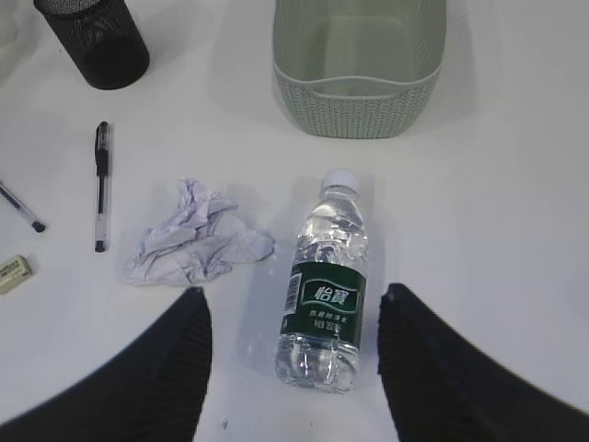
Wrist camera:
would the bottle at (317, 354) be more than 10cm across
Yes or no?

no

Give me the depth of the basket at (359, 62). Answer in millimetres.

503mm

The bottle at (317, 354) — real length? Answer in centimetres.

17.7cm

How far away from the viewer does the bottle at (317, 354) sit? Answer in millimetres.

310mm

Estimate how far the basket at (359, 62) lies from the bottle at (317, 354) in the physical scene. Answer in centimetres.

32.9cm

